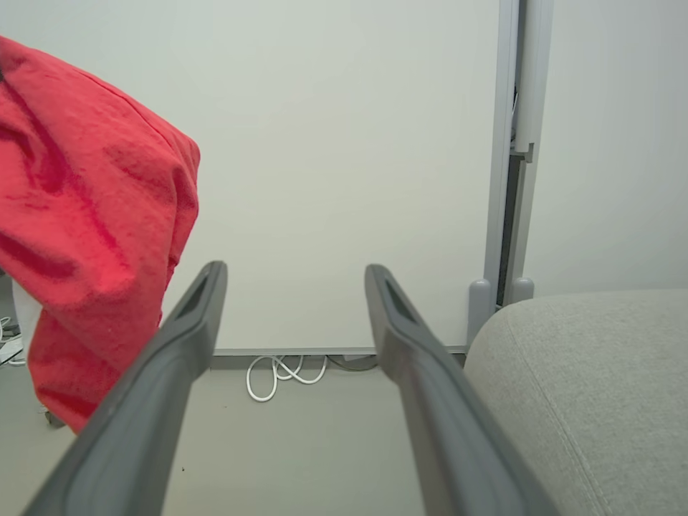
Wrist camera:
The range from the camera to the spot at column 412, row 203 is 690 mm.
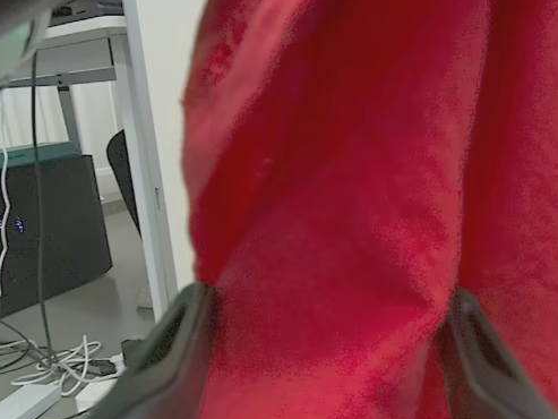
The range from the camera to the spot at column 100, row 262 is 2266 mm.
